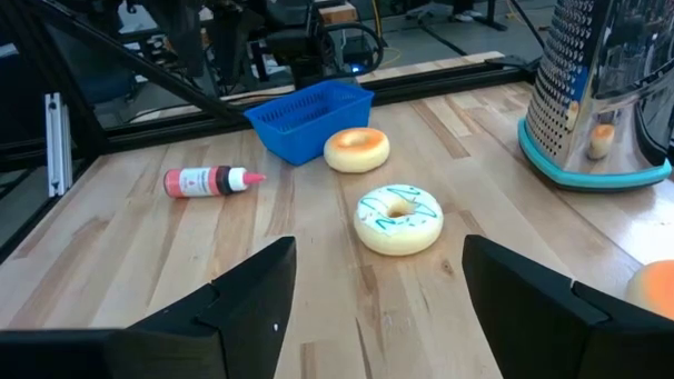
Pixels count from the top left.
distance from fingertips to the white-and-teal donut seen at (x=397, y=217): 24 cm
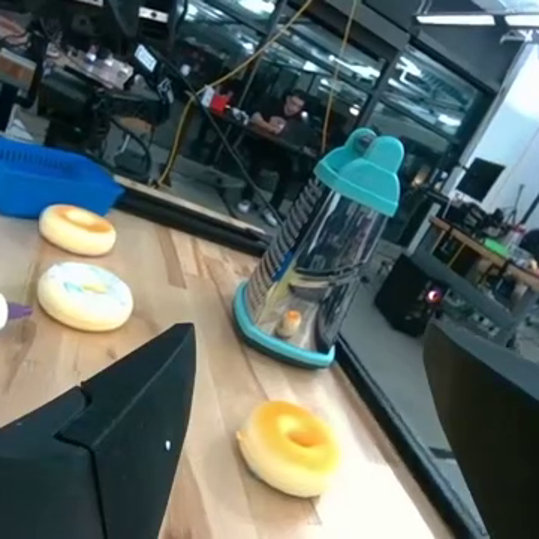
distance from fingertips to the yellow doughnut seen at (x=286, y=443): 27 cm
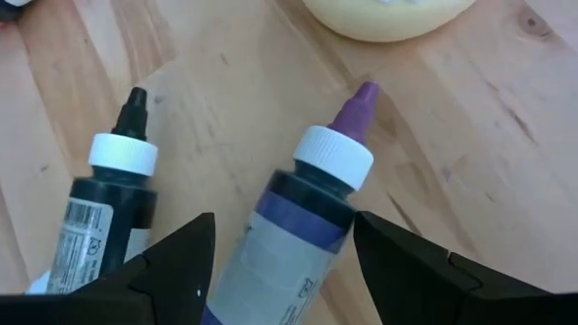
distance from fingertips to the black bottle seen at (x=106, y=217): 7 cm
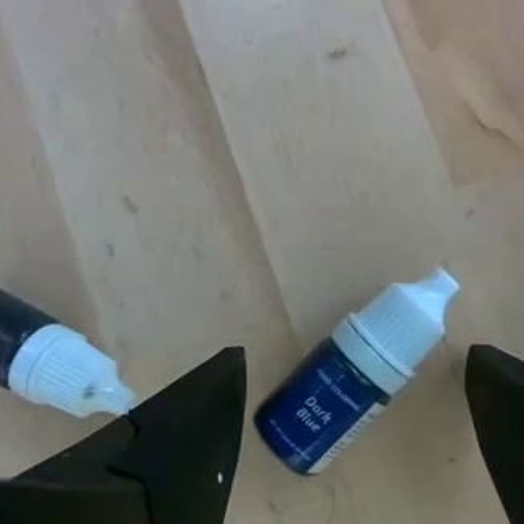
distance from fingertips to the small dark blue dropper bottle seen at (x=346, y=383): 1 cm
